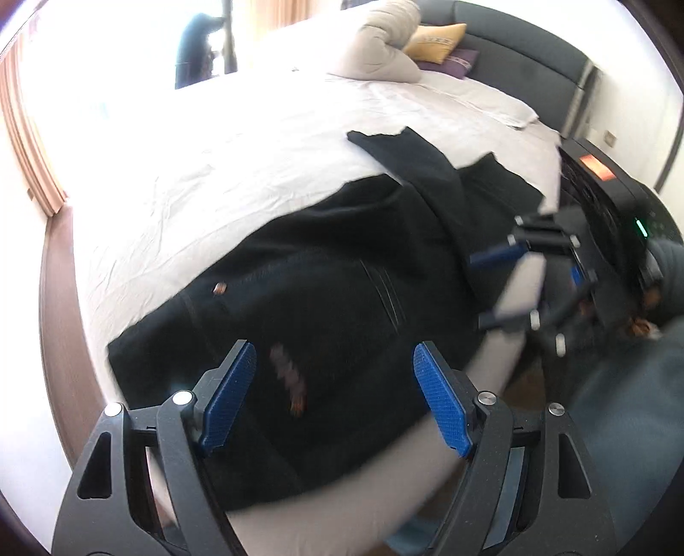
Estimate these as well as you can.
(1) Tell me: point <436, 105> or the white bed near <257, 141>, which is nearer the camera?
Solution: Looks like the white bed near <257, 141>.
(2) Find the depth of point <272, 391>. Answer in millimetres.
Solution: It's 197 millimetres away.
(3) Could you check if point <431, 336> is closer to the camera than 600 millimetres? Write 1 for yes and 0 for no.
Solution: 1
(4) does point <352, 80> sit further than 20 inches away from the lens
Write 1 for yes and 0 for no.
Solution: 1
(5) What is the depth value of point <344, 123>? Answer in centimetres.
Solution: That's 60.1 centimetres.
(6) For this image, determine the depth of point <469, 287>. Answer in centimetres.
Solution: Around 30.1 centimetres.
